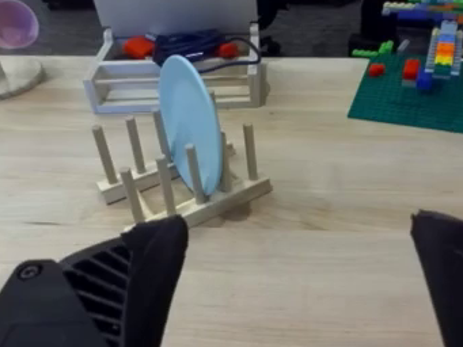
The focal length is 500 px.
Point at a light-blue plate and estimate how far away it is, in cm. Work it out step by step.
Position in the image: (189, 115)
Endpoints: (175, 56), (207, 194)
Size in the image = √((207 − 175)² + (194 − 56)²) = 142 px
Actual size ≈ 11.0 cm
Depth = focal length × actual size ÷ size in the image = 500 × 11.0 ÷ 142 = 38.7 cm
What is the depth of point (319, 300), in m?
0.349
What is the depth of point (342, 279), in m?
0.362
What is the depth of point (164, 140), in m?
0.433
